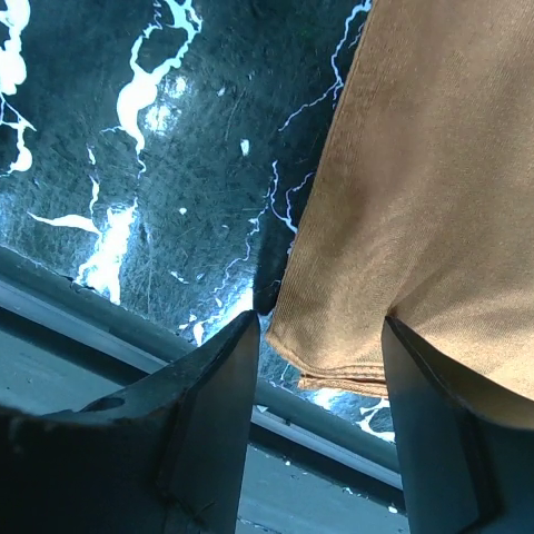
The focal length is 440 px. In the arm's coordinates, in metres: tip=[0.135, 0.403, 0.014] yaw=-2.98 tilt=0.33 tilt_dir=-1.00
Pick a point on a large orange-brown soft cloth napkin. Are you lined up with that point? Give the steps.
Large orange-brown soft cloth napkin: at (491, 205)
Spot straight below the gripper: (317, 322)
Offset right in the picture ~ 0.049 m
Offset up in the picture ~ 0.047 m
Picture right, in the arm's axes = (cos(yaw), sin(yaw)) = (cos(-2.98), sin(-2.98)) = (-0.987, -0.161)
Picture up, in the arm's axes = (-sin(yaw), cos(yaw)) = (0.161, -0.987)
Move = offset right * picture right + offset up * picture up = 0.049 * (-0.987, -0.161) + 0.047 * (0.161, -0.987) = (-0.041, -0.054) m
New position = tip + move = (0.135, 0.403) + (-0.041, -0.054) = (0.094, 0.349) m
Distance to move = sqrt((-0.041)**2 + (-0.054)**2) = 0.068 m
Lined up (within 0.02 m)? 0.068 >= 0.02, so no
